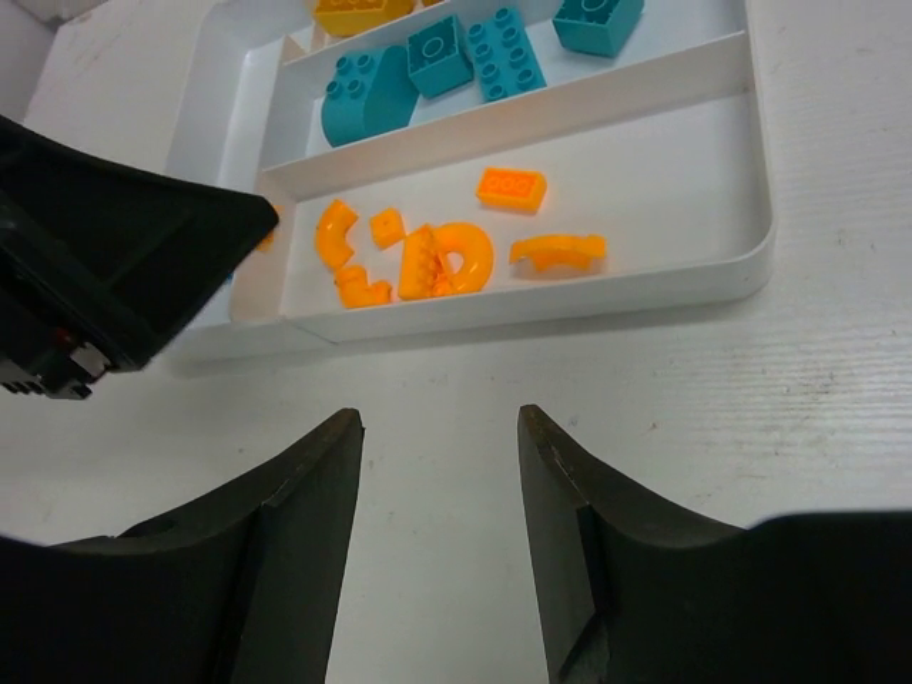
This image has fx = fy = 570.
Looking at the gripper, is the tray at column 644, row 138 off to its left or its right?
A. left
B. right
B
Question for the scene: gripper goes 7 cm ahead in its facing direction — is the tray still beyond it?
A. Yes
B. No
A
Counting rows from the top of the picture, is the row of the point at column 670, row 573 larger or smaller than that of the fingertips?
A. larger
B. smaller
A
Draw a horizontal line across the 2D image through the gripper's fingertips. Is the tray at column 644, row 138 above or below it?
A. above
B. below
A
